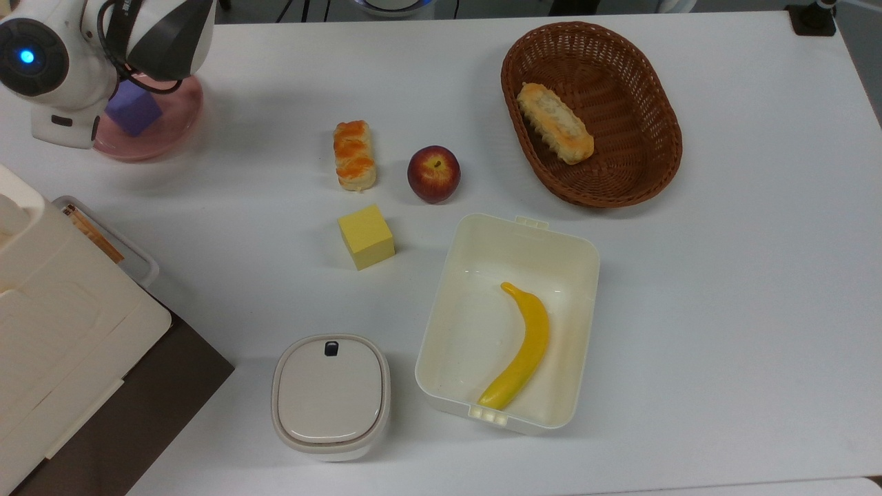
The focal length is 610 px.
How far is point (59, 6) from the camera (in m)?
0.59
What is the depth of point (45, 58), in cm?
57.8
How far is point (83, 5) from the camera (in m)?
0.61
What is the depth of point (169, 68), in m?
0.65
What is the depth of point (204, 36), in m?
0.66
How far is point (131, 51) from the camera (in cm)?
64.1
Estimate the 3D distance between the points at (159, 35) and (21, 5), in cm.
11.8
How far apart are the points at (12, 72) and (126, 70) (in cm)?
28.5
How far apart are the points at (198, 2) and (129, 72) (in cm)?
27.0
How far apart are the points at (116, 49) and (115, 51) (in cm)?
0.6
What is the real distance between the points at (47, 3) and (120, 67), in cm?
24.6
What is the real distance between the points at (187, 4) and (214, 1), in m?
0.04
